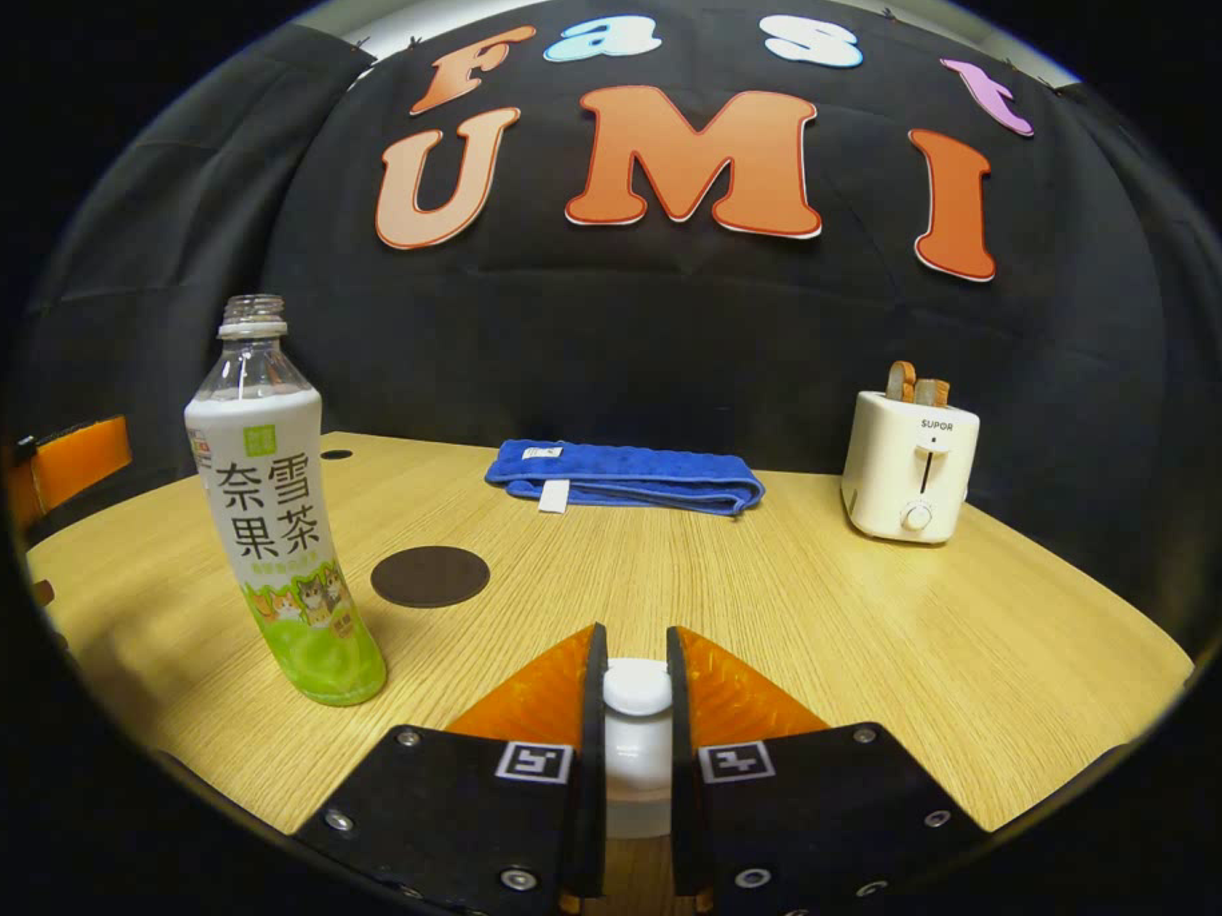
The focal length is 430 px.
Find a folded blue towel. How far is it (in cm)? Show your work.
Location: (623, 476)
Opposite edges: (488, 472), (764, 490)
Size in pixels = √((764 - 488)² + (490 - 472)²) = 277 px
Physical size ≈ 35.4 cm
Distance from the camera = focal length · physical size / size in pixels = 430 · 35.4 / 277 = 55.0 cm
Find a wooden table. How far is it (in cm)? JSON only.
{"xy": [840, 622], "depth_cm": 26.1}
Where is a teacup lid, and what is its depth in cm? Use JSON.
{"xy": [636, 685], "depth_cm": 10.7}
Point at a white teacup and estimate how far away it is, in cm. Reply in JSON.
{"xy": [636, 769], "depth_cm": 7.5}
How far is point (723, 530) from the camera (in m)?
0.441
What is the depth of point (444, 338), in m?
0.649
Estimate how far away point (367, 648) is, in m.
0.157
